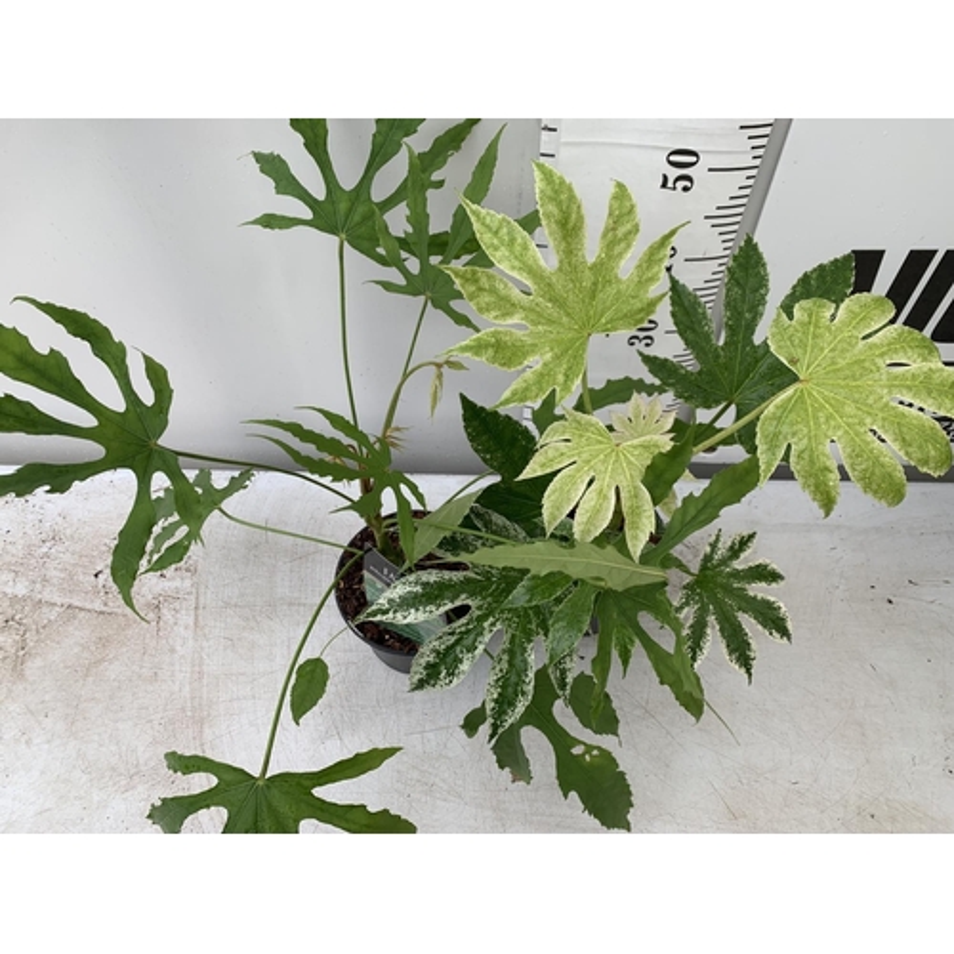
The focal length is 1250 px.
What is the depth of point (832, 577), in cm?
133.9
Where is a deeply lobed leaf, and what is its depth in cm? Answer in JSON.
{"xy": [277, 798], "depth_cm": 100.6}
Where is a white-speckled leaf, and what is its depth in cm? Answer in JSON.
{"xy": [558, 289], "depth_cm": 88.1}
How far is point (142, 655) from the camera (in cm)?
129.9
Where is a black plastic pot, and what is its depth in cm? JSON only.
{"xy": [380, 649], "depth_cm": 121.4}
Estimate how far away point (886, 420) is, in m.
0.862
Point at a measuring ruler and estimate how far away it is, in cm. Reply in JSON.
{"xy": [668, 199], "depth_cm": 115.4}
